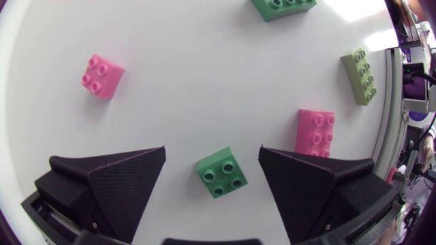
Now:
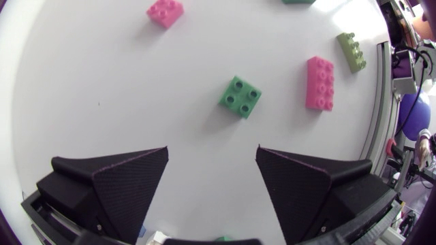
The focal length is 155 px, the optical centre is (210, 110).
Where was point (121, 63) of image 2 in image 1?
[81, 140]
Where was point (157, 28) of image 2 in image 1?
[101, 98]
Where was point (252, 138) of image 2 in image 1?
[226, 210]
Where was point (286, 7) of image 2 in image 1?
[268, 27]
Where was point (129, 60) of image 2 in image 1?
[86, 138]
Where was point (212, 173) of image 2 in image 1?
[191, 235]
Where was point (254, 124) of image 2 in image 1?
[227, 199]
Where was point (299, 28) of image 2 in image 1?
[288, 61]
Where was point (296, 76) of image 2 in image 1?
[280, 137]
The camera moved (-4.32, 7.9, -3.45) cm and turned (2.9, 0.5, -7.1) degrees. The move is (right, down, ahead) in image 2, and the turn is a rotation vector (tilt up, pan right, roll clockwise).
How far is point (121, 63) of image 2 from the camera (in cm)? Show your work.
Same point in image 1: (81, 140)
Lens distortion: too large to triangulate
Estimated depth ≈ 16.0 cm
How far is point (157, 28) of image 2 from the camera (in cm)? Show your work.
Same point in image 1: (101, 98)
Lens distortion: too large to triangulate
Estimated depth ≈ 15.9 cm
